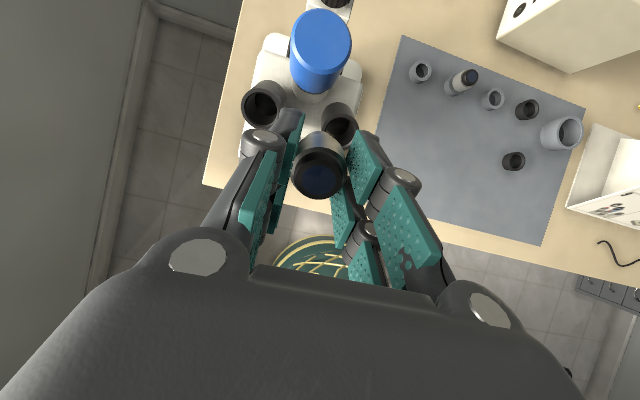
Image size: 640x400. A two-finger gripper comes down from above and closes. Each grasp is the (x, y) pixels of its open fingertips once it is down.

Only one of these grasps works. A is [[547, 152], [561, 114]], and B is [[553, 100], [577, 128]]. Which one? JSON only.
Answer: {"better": "A", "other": "slips"}

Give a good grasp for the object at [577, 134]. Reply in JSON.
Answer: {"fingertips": [[556, 113], [557, 155]]}

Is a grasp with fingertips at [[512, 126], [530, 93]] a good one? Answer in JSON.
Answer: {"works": true}

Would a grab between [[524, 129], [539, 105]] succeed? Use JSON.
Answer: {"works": false, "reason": "slips"}

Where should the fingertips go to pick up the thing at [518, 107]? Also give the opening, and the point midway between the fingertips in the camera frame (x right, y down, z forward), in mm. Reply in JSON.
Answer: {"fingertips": [[521, 96], [525, 125]], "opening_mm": 58, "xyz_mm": [411, -179, 472]}

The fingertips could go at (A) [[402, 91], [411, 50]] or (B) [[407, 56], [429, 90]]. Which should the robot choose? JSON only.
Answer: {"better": "B", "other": "slips"}

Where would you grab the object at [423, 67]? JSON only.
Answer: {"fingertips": [[409, 59], [426, 88]]}

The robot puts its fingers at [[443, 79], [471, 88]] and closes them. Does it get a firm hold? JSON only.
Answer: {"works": true}

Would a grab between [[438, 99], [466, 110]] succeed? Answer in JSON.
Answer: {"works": false, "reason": "misses"}

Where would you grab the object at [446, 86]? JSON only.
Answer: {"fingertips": [[451, 70], [462, 98]]}

